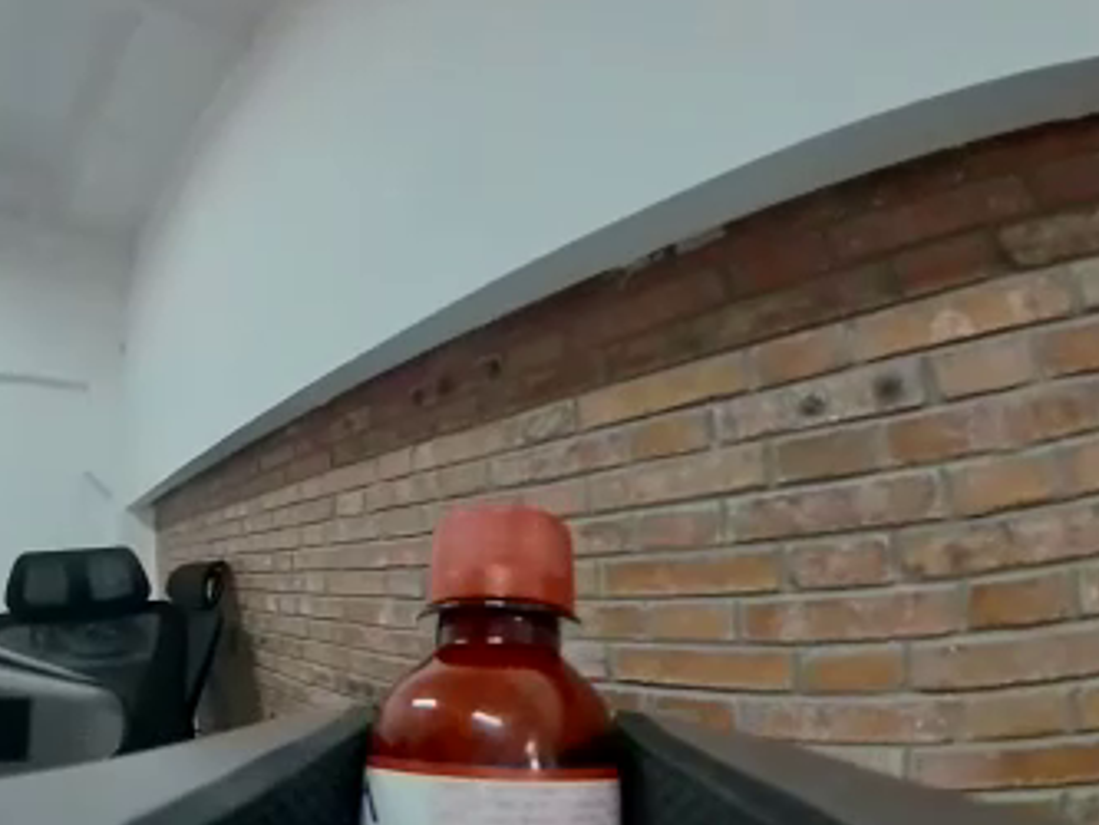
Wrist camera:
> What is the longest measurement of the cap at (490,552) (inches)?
My estimate is 1.1 inches.
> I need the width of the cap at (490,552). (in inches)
Just about 0.7 inches.
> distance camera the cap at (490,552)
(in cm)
Looks like 9.4 centimetres.
